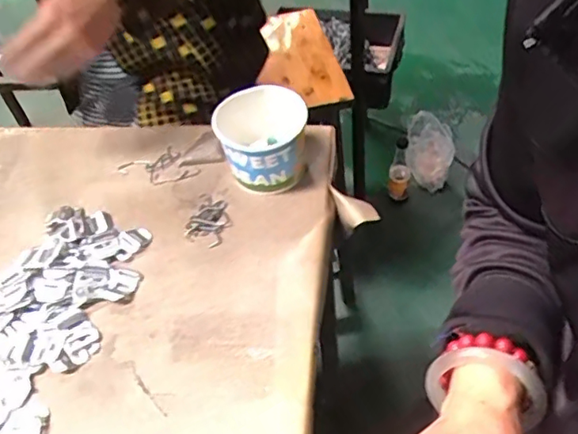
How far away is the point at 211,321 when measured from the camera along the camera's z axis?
0.500 m

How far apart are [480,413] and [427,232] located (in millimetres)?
1289

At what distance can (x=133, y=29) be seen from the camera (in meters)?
0.624

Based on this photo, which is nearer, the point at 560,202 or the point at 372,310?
the point at 560,202

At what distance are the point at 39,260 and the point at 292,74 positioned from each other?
1.963ft

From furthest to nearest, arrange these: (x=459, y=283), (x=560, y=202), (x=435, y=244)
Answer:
(x=435, y=244)
(x=459, y=283)
(x=560, y=202)

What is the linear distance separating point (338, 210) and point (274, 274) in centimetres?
10.7

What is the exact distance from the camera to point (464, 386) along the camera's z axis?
0.303 meters

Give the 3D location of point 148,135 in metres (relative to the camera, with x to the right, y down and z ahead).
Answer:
(-0.163, -0.094, 0.655)

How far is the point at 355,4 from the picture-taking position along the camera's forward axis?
114.3 cm

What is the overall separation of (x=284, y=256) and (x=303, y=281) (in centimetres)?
3.2

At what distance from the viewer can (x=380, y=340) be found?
1344 millimetres

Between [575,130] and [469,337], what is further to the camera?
[469,337]

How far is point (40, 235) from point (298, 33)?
0.680 metres

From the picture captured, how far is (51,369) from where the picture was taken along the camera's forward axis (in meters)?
0.482

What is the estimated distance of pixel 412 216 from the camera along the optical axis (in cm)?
154.3

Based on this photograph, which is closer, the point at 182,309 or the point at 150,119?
the point at 182,309

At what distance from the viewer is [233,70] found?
0.802 metres

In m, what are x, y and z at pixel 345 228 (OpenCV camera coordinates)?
(0.060, 0.012, 0.598)

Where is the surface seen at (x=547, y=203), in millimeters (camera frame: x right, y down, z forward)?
(137, -7, 298)

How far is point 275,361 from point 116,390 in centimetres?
13.4

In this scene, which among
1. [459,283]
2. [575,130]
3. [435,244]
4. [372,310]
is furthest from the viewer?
[435,244]

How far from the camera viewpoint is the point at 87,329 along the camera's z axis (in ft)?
1.666
